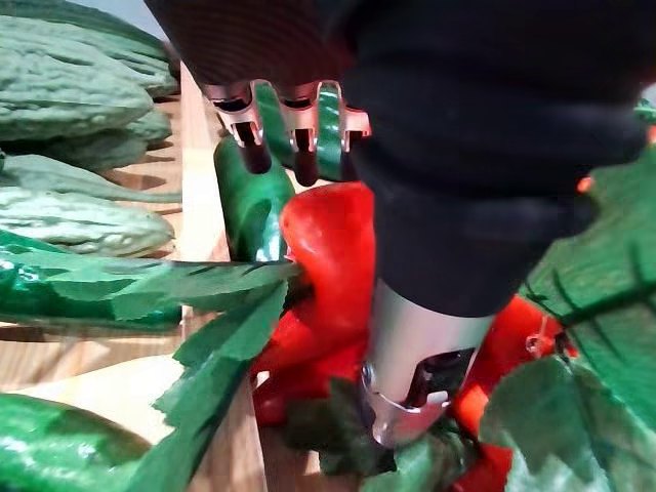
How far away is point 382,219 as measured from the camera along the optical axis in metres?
0.065

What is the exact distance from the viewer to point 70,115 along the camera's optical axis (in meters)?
0.175

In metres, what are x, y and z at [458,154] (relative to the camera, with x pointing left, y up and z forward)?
(-0.020, 0.016, 0.050)

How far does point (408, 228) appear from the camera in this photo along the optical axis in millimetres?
61

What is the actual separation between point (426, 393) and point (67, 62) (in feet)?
0.868

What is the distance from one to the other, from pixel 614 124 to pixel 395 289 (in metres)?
0.048

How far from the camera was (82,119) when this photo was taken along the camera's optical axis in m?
0.182

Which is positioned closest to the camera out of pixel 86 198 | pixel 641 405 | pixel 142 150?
pixel 641 405

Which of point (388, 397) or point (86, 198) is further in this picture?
point (86, 198)

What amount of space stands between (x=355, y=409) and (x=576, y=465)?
0.195ft

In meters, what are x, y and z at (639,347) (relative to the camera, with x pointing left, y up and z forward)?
(-0.071, -0.022, 0.072)

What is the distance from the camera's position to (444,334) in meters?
0.074

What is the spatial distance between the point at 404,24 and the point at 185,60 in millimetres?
75

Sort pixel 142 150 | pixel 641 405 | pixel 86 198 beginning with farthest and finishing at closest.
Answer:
pixel 142 150 → pixel 86 198 → pixel 641 405

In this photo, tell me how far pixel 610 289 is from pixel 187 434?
10.5 centimetres

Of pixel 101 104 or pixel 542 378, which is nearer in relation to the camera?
pixel 542 378

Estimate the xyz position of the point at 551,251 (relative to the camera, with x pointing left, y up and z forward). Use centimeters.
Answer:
(-5.4, 0.1, 7.9)

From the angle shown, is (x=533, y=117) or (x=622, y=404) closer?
(x=533, y=117)

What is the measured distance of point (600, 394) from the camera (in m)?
0.080

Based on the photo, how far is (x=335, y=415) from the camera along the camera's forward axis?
10.6 centimetres

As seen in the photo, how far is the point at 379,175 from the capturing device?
59 mm

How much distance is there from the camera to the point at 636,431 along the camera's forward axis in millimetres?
75
